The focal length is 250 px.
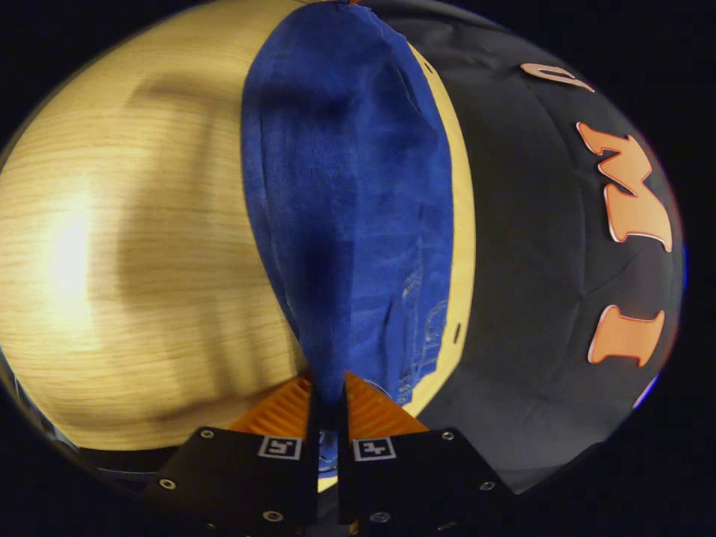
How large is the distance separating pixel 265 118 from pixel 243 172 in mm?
30

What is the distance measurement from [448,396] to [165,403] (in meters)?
0.771

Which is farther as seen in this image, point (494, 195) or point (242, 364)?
point (494, 195)

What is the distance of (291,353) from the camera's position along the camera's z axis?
0.115 metres

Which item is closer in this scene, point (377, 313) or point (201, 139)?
point (201, 139)

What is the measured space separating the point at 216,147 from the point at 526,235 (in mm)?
654

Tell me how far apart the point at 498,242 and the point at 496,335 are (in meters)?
0.282

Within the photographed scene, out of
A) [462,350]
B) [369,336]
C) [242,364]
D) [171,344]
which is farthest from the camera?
[462,350]

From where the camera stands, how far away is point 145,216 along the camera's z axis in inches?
2.22

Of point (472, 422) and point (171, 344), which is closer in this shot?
point (171, 344)

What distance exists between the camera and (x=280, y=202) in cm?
9.1

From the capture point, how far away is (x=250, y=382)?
94 millimetres

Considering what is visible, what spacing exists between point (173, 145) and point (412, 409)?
18.16 inches

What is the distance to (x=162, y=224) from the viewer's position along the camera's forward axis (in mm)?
62

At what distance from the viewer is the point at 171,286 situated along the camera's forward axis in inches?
2.64

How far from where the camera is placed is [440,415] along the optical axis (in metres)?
0.604

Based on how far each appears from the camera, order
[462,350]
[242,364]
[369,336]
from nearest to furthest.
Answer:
[242,364], [369,336], [462,350]

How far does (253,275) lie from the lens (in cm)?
9.6

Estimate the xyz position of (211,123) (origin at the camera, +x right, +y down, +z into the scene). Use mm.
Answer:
(-59, -72, 69)

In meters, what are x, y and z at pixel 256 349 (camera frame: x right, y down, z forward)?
(-0.046, 0.043, 0.098)

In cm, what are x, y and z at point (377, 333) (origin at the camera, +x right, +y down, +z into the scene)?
(1.4, 4.9, 15.5)

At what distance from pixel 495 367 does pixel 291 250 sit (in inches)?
27.17

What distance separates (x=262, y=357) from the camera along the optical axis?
10.0cm
